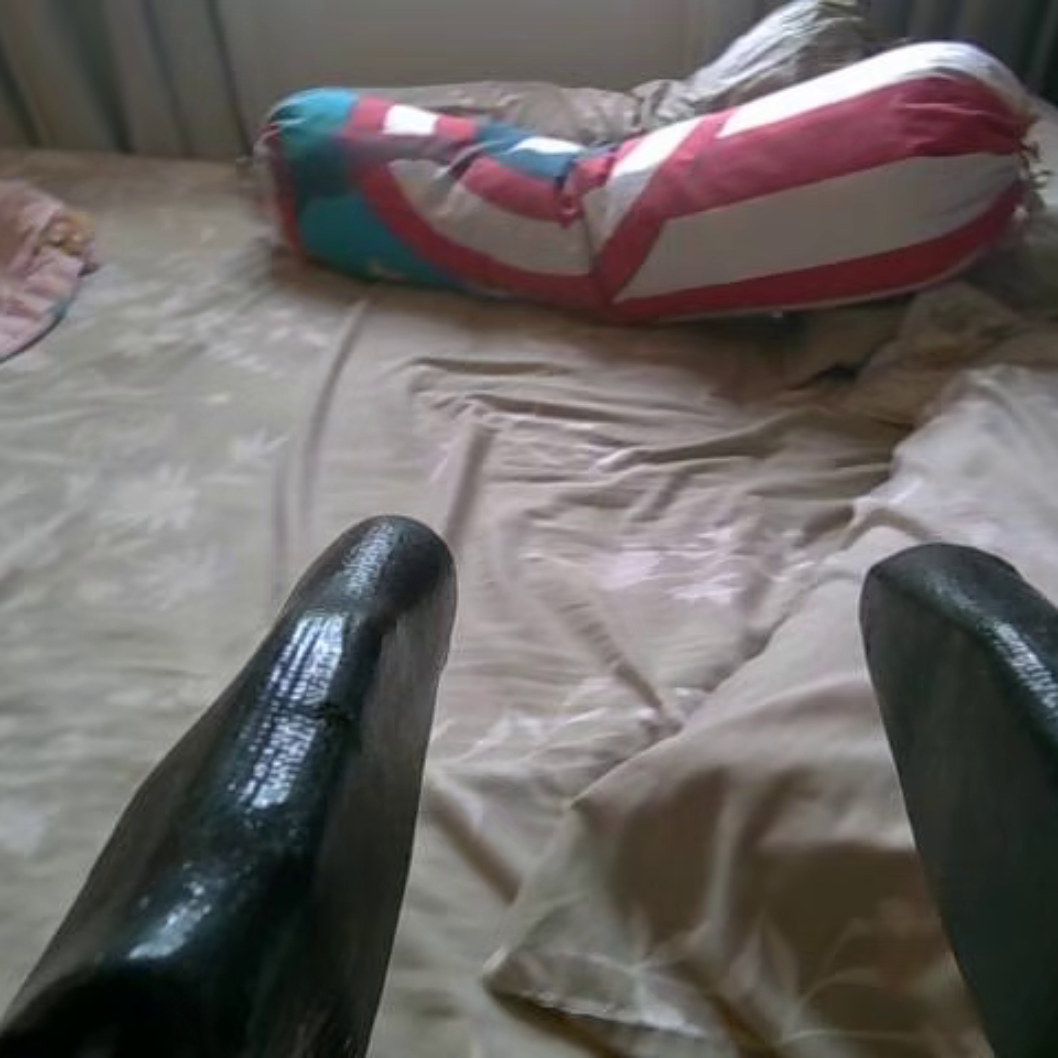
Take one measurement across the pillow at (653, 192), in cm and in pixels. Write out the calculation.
Actual size ≈ 73.4 cm
Edges: (283, 220), (1024, 164)
Size in the image = sqrt((1024 - 283)^2 + (220 - 164)^2) = 743 px
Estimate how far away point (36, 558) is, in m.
0.586
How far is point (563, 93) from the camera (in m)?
1.128
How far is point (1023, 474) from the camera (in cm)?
54.6
